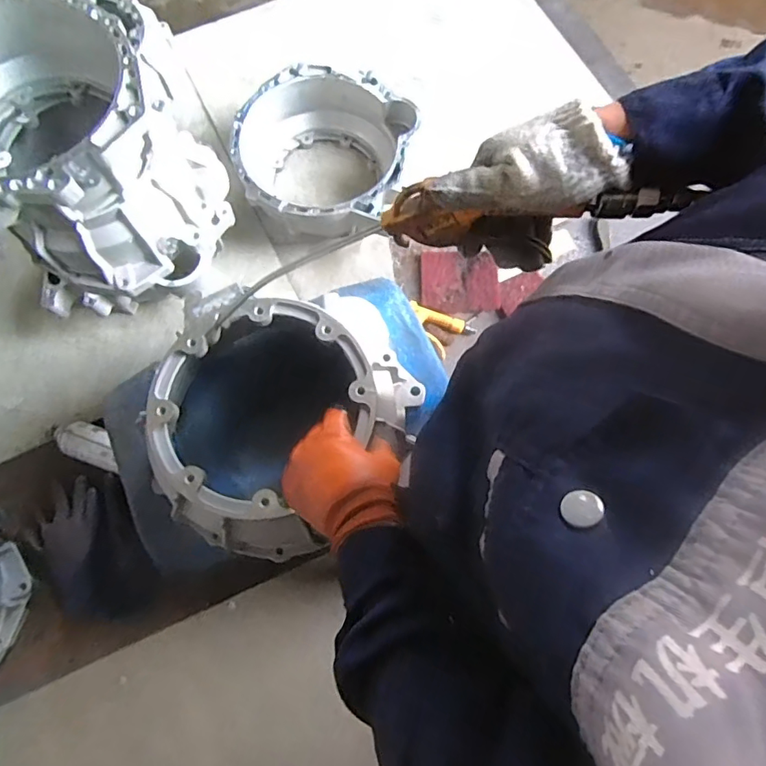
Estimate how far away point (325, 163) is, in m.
0.946
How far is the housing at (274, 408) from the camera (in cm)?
59.8
